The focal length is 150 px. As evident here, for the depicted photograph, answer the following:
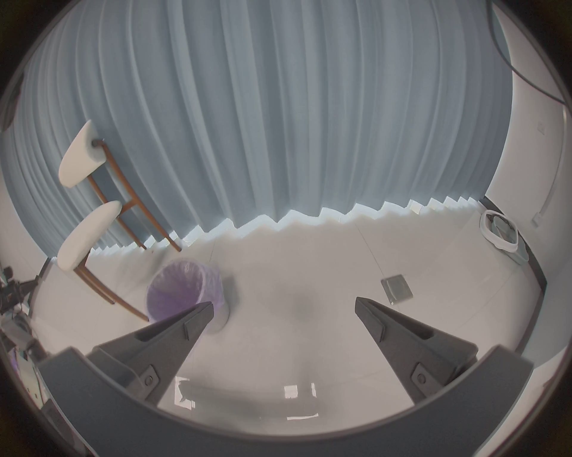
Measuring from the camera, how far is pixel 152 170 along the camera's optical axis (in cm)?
55.4

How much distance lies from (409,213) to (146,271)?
158.9 centimetres

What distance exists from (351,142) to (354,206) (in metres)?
0.390

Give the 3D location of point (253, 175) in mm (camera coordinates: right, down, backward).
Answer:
(-149, -252, -706)

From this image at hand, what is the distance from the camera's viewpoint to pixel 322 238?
0.748 metres

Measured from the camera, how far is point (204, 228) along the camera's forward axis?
792 millimetres

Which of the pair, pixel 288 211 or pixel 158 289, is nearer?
pixel 158 289

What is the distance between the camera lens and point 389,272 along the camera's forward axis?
0.547 m

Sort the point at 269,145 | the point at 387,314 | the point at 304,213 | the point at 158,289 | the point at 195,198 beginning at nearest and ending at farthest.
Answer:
the point at 387,314 < the point at 158,289 < the point at 269,145 < the point at 195,198 < the point at 304,213

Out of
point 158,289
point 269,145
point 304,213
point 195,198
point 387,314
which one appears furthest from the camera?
point 304,213

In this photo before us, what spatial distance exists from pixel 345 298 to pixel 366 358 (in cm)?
22.2

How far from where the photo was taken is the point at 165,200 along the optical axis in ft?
2.158

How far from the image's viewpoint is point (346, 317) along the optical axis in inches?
18.47

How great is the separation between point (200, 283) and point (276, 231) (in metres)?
0.485

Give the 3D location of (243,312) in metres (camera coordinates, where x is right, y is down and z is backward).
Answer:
(-0.158, 0.322, -0.531)

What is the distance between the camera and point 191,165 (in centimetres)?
59.8

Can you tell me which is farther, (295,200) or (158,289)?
(295,200)

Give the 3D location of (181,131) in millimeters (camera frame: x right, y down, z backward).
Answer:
(-427, -401, -496)

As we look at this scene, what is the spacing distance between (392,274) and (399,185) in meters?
0.479

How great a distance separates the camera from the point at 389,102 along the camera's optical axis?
40.1 centimetres

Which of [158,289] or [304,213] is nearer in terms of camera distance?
[158,289]

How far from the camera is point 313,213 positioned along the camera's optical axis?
0.815 metres

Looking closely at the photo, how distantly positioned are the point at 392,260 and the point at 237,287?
0.684 meters
